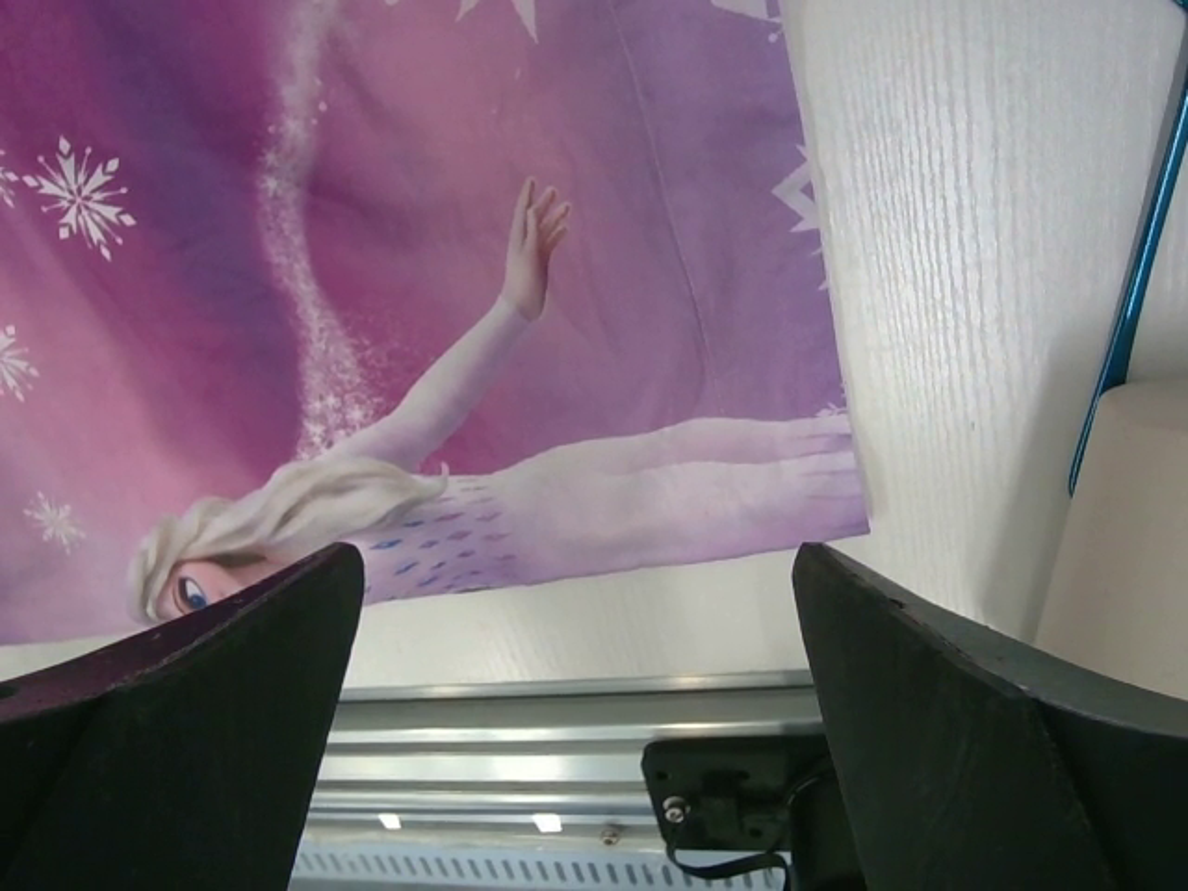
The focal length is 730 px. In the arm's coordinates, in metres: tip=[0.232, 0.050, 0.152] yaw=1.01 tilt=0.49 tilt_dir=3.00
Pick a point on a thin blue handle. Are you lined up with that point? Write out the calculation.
Thin blue handle: at (1116, 366)
Spot straight below the gripper: (658, 354)
Error right in the picture ≈ 0.157 m
Error up in the picture ≈ 0.008 m
Picture right, in the arm's axes = (cos(yaw), sin(yaw)) = (cos(1.01), sin(1.01)) = (0.532, 0.847)
Picture up, in the arm's axes = (-sin(yaw), cos(yaw)) = (-0.847, 0.532)
Move = error right × picture right + error up × picture up = 0.157 × (0.532, 0.847) + 0.008 × (-0.847, 0.532) = (0.077, 0.137) m
Goal = tip + move = (0.232, 0.050) + (0.077, 0.137) = (0.309, 0.187) m
Length of the move = √(0.077² + 0.137²) = 0.157 m
Lined up (within 0.02 m)? 0.157 ≥ 0.02, so no
